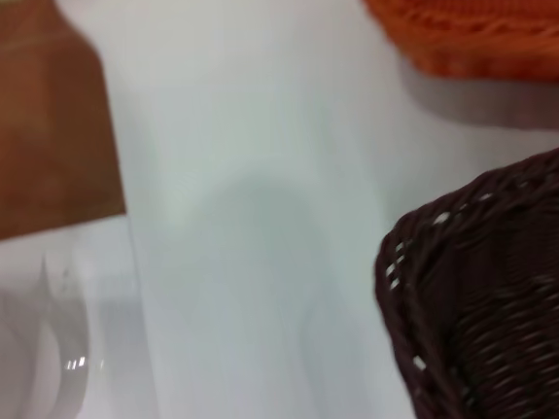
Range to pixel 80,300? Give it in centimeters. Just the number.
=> 35
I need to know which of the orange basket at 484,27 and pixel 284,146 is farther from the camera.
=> pixel 284,146
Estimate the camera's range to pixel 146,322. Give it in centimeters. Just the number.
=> 34
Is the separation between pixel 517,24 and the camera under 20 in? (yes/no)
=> yes
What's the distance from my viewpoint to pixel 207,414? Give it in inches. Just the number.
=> 13
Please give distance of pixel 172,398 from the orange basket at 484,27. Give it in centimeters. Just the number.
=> 25
